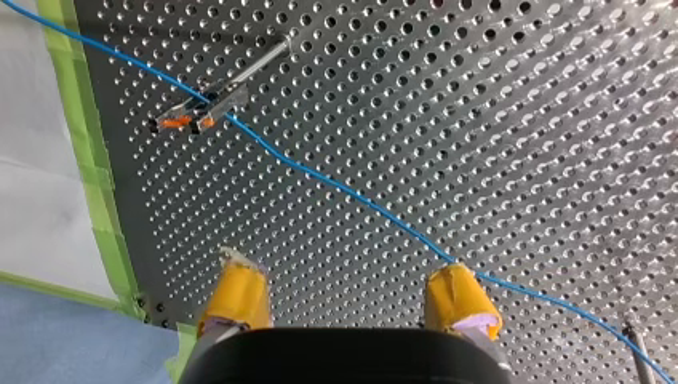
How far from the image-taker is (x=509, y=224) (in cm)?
43.0

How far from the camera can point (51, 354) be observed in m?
0.80

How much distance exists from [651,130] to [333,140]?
0.25 m

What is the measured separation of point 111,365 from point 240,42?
2.100 ft

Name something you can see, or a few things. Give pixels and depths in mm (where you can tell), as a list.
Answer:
- blue cable (346, 189)
- post (208, 101): 296 mm

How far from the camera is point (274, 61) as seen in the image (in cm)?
40.6

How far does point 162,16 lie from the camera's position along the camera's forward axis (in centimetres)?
41.1

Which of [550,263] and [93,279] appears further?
[93,279]

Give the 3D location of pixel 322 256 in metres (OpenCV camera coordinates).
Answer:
(-0.020, 0.054, 0.511)

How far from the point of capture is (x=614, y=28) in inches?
12.86

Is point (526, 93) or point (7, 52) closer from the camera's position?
point (526, 93)

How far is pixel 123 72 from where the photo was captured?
1.492ft

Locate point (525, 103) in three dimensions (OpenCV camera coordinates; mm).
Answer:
(141, -78, 369)

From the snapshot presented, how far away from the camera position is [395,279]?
504 millimetres

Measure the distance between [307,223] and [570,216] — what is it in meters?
0.24

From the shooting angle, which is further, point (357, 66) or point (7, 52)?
point (7, 52)

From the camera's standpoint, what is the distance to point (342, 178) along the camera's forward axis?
0.45 meters

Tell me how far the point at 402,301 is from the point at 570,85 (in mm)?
271
